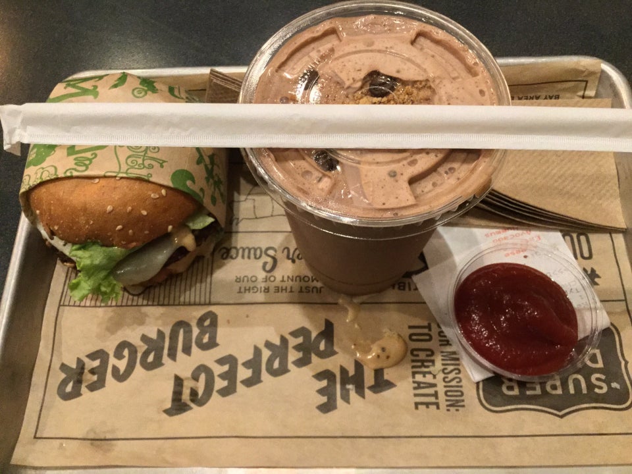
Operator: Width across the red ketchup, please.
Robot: approx. 6.5 centimeters
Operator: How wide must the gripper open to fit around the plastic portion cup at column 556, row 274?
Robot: approx. 7.4 centimeters
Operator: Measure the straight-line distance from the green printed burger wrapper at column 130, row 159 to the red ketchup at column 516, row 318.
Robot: approx. 21.0 centimeters
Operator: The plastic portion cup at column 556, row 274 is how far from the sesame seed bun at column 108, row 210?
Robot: approx. 23.9 centimeters
